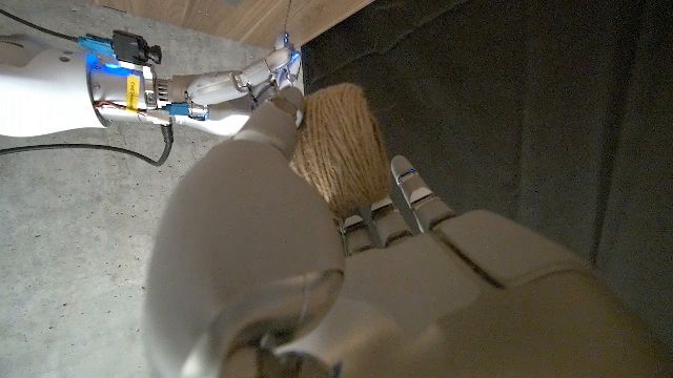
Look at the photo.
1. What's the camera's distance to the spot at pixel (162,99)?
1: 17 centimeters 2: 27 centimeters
2
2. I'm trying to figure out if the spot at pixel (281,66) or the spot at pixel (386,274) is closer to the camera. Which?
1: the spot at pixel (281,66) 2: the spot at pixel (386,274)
2
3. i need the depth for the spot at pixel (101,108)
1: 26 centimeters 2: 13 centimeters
1
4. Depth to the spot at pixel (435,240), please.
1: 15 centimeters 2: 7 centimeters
2
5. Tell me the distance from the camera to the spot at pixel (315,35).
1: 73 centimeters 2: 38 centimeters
1
